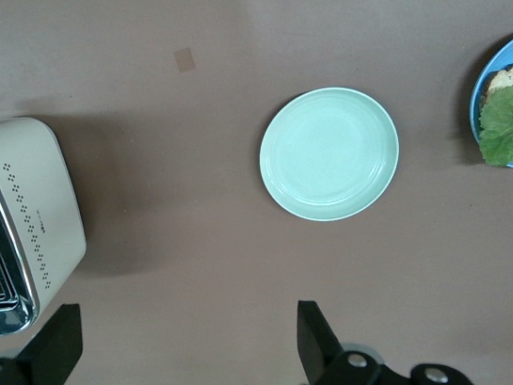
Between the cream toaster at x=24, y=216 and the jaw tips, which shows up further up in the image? The cream toaster at x=24, y=216
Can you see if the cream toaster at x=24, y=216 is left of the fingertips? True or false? True
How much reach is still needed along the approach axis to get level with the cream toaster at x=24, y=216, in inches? About 10.3 in
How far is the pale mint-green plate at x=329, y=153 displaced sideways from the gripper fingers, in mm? 180 mm right
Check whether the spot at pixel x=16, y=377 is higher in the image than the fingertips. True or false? False
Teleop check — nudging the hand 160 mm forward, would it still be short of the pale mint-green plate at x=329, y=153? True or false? True
